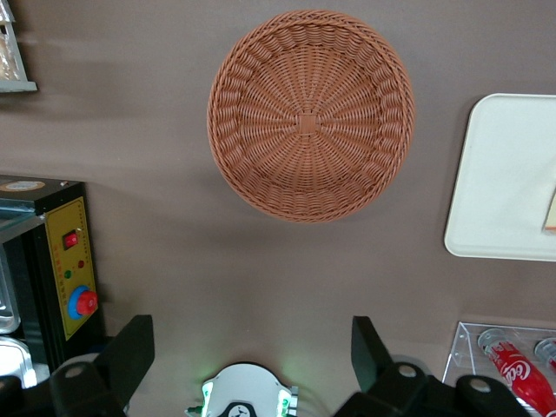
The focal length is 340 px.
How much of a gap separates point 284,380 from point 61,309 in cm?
44.2

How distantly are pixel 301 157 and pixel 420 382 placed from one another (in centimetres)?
45.8

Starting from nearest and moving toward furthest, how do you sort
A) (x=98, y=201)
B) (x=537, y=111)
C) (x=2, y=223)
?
(x=2, y=223), (x=537, y=111), (x=98, y=201)

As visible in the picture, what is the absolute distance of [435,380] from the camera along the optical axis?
0.107 meters

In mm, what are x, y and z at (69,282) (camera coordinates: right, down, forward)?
(-353, 117, 559)

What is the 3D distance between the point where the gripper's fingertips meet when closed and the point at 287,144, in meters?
0.401

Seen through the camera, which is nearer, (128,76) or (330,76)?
(330,76)

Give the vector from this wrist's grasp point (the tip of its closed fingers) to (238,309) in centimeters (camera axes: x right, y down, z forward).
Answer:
(-6.9, 13.5, 48.9)

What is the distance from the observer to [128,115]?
54.3 centimetres

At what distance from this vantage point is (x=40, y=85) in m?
0.537

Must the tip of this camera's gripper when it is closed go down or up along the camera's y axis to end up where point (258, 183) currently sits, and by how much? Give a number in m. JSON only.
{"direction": "up", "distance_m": 0.099}

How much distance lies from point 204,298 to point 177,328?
0.315ft

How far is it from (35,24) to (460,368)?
94.9 centimetres

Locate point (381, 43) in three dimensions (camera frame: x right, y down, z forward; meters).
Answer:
(0.131, -0.220, 0.432)

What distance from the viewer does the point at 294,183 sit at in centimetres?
55.0

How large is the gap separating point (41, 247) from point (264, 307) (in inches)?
15.01

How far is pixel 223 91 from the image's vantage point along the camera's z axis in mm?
477

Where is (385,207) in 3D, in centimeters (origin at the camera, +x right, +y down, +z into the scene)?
(17.6, -1.0, 56.6)

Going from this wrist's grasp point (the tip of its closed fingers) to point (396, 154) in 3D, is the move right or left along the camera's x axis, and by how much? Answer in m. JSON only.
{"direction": "right", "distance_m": 0.178}

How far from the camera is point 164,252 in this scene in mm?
622

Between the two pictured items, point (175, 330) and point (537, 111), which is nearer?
point (537, 111)

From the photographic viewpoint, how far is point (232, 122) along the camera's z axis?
51.6 cm

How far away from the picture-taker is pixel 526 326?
62.3 centimetres

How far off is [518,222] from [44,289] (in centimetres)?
76.6

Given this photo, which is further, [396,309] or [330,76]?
[396,309]

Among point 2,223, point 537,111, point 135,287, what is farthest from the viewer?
point 135,287

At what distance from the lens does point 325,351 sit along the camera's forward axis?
0.672 meters
